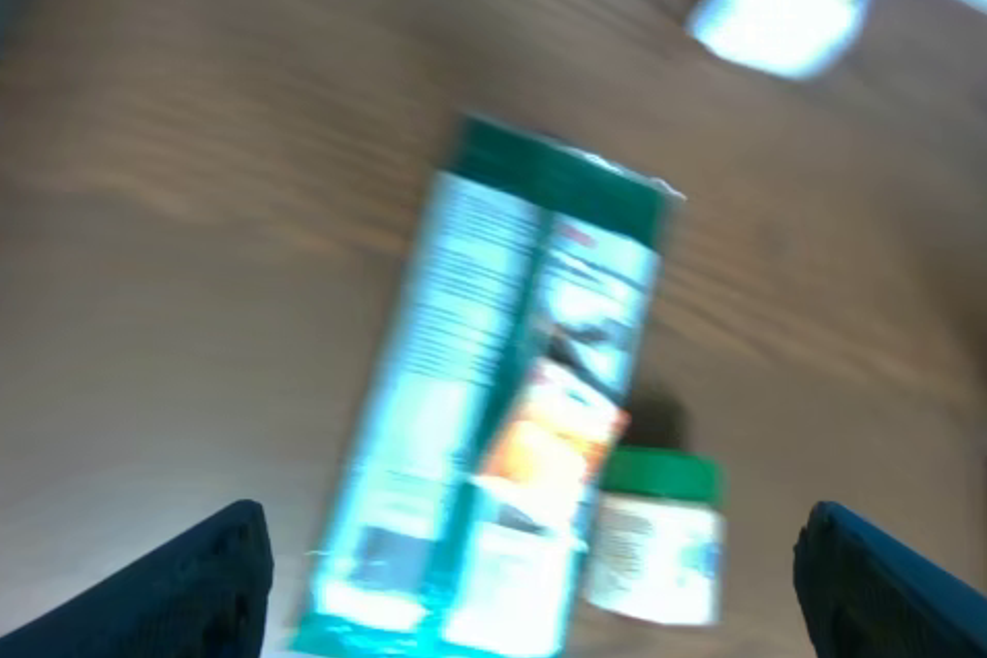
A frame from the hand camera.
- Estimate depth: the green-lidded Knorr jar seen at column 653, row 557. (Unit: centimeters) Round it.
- 33 cm
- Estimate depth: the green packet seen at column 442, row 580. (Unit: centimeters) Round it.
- 34 cm
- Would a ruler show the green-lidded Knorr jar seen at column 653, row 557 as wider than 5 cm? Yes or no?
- yes
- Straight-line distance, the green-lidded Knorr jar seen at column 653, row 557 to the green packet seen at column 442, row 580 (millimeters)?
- 108 mm
